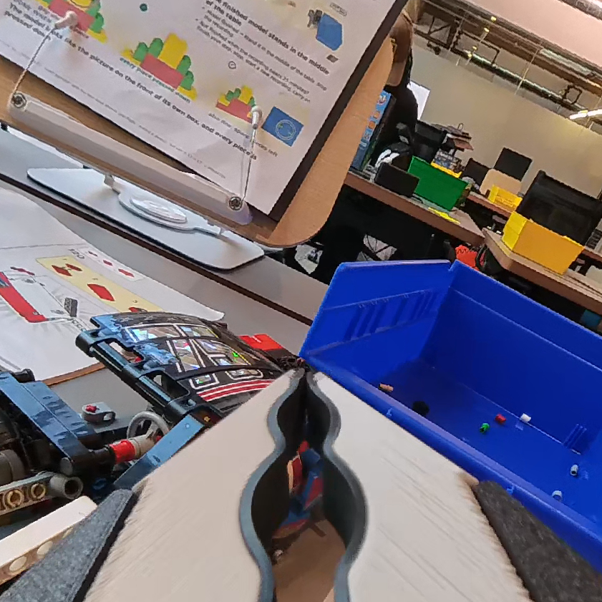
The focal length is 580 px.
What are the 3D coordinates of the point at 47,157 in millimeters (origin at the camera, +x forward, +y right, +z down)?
(725, -289, -150)

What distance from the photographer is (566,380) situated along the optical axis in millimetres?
528

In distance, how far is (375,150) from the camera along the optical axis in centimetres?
199.0

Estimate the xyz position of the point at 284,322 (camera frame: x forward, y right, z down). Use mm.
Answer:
(529, -14, 26)

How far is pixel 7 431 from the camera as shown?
196mm

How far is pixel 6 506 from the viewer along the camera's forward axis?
16.7 centimetres

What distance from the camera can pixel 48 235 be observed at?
473 millimetres

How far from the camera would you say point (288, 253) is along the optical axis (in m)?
2.727

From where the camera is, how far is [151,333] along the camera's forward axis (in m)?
0.237

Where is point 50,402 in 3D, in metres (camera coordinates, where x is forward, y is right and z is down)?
(0.191, -0.083, 0.036)

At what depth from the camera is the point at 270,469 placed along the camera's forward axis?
0.096 metres

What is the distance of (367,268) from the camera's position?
369 mm
